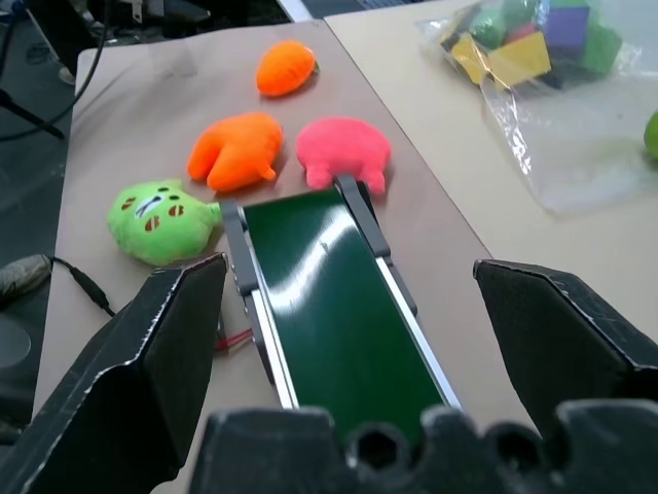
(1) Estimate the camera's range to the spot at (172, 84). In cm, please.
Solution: Around 53 cm.
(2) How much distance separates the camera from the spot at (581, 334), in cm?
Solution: Around 7 cm.
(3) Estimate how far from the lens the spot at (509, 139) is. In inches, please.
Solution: Around 18 in.
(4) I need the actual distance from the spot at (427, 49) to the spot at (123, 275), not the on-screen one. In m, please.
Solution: Around 0.50 m.
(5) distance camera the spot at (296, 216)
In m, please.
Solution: Around 0.31 m.
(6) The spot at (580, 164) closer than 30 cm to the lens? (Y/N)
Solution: N.
